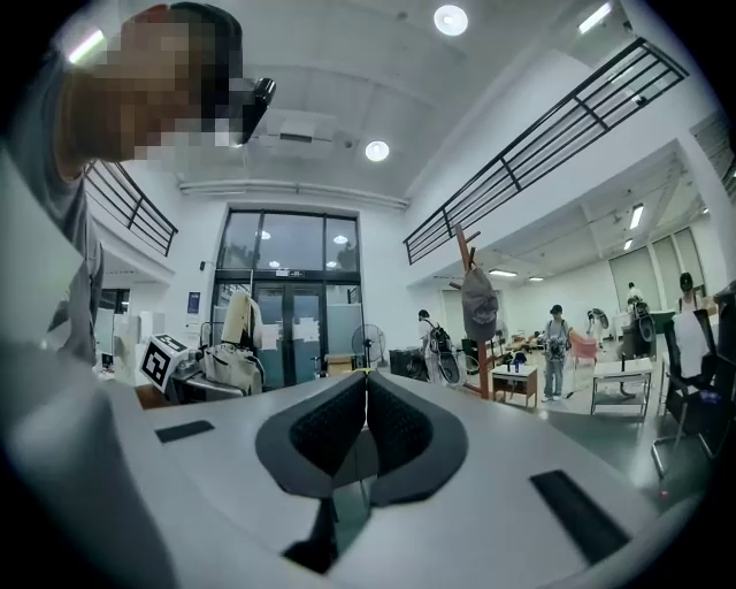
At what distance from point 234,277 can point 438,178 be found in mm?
5188

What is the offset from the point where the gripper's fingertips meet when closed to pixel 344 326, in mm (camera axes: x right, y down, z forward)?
(-560, 769, 3818)

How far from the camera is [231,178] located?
328.8cm

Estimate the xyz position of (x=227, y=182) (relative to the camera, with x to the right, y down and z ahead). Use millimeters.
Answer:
(-3443, -2624, 3110)

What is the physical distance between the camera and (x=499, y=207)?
6.763 ft

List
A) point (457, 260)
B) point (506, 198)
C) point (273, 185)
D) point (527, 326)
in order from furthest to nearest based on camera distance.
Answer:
point (527, 326), point (273, 185), point (457, 260), point (506, 198)

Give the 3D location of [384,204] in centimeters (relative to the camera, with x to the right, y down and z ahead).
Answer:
(44.6, -247.3, 467.8)

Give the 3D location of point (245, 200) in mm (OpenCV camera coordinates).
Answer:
(-3097, -2249, 3539)

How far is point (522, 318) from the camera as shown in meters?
4.891

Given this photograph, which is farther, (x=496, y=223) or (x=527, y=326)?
(x=527, y=326)

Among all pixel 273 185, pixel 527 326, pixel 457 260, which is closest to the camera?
pixel 457 260

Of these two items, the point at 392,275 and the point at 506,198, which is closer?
the point at 506,198

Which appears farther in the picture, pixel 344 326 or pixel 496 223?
pixel 344 326

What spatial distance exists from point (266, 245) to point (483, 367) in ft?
14.930

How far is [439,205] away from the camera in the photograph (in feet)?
11.316

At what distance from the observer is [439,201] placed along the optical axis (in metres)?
3.437

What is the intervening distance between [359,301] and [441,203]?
9.610ft

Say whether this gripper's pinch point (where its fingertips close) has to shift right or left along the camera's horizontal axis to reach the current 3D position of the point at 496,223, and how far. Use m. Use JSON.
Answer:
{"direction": "right", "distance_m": 1.886}

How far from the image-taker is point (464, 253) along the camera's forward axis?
25.69 inches

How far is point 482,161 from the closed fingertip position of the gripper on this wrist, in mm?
3783

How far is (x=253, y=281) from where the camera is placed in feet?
11.567

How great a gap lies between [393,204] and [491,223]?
3.115 m

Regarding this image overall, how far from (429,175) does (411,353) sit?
13.752 ft

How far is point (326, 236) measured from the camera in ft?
14.217

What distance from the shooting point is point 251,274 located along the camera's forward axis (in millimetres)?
3511

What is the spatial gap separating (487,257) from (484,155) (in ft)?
6.356

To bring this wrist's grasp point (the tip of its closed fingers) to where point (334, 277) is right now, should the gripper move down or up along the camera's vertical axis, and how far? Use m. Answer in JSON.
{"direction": "up", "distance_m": 0.355}
